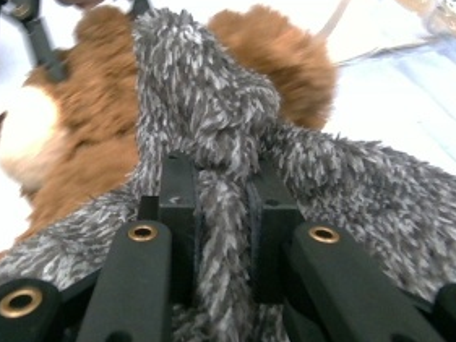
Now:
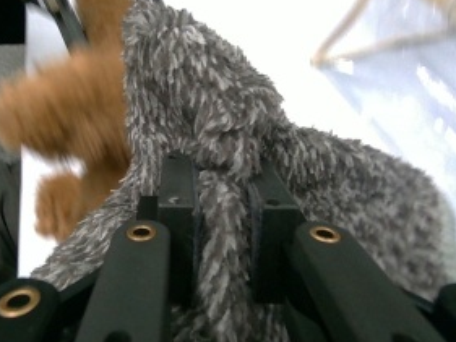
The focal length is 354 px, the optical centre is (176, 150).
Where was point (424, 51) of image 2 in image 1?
[405, 56]
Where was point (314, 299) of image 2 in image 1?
on the gripper
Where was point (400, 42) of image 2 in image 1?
[381, 48]
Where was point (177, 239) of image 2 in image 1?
on the gripper
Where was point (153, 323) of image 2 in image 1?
on the gripper
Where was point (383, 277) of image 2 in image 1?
on the gripper
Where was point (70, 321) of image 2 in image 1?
on the gripper
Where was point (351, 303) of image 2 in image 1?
on the gripper
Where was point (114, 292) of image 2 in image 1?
on the gripper
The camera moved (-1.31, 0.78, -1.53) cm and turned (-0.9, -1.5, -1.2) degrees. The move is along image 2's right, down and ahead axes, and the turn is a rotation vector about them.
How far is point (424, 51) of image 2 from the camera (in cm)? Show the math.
In image 1: (405, 56)
Lens distortion: small
Without the rotation = (405, 56) rotated by (0.9, 1.5, 1.2) degrees = (421, 53)
Parallax in x = 421 - 424 = -3 px, too small to triangulate
Depth ≈ 38.1 cm
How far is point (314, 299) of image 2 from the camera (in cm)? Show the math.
In image 1: it moves with the camera, so can't triangulate
Depth ≈ 5.9 cm
